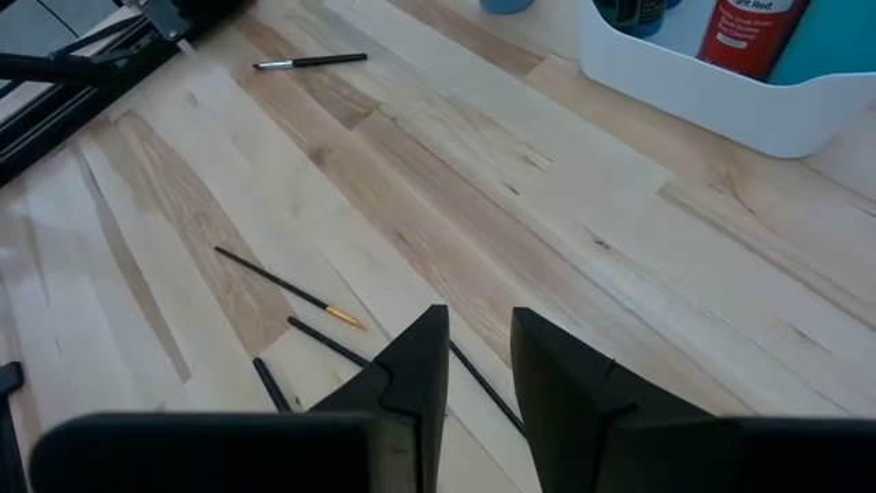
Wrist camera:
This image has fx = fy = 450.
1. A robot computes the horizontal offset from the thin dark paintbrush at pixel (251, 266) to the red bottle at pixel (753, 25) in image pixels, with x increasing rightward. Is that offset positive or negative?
positive
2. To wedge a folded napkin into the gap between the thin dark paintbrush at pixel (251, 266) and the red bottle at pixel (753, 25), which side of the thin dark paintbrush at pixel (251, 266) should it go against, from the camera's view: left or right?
right
